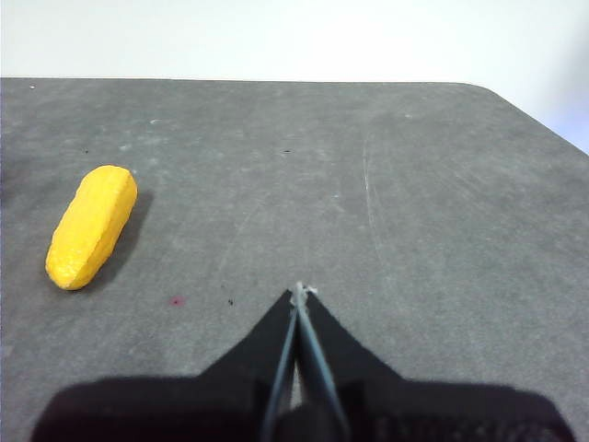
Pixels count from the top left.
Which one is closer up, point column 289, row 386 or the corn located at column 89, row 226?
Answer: Point column 289, row 386 is in front.
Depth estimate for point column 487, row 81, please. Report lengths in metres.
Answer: The camera is 0.737 metres from point column 487, row 81.
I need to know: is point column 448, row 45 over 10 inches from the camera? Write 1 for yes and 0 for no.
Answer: 1
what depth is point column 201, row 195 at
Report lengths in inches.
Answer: Its depth is about 15.9 inches.
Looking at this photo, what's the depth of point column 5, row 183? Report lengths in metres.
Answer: I'd say 0.405 metres.
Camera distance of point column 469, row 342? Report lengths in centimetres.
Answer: 26.9 centimetres.
